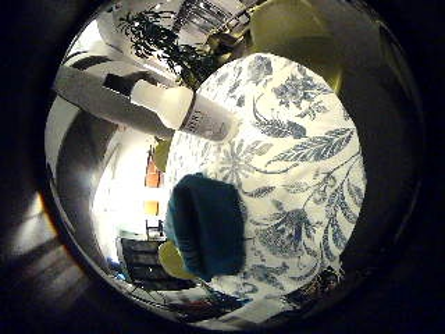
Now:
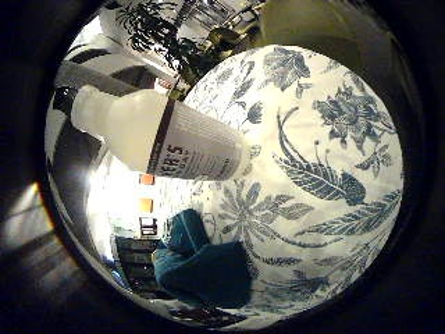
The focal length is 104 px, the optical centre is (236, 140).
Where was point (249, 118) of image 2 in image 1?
[237, 104]
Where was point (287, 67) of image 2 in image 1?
[260, 69]
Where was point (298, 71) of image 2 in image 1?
[266, 71]
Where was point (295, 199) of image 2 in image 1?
[263, 141]
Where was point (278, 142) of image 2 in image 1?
[252, 113]
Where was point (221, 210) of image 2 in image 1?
[221, 166]
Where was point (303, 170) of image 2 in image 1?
[265, 125]
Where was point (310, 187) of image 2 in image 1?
[270, 132]
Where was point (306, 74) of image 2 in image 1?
[271, 72]
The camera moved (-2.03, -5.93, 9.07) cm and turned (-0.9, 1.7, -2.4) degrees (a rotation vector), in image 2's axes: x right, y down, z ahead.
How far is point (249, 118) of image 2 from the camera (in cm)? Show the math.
Same point in image 1: (237, 104)
Lens distortion: small
Corrected for the turn = (237, 104) rotated by (0.9, -1.7, 2.4) degrees = (235, 102)
Shift in y = 102 - 118 = -16 px
Pixels from centre = 102 - 140 = -38 px
Depth = (focal length × move down - pixels from centre × move ahead) / shift = (104 × (-5.93) - (-38) × 9.07) / (-16) = (-616.72 - (-344.66)) / (-16) = -272.06 / (-16) = 17.0 cm
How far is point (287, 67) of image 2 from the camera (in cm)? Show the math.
Same point in image 1: (260, 69)
Lens distortion: too large to triangulate
Estimated depth ≈ 13.8 cm
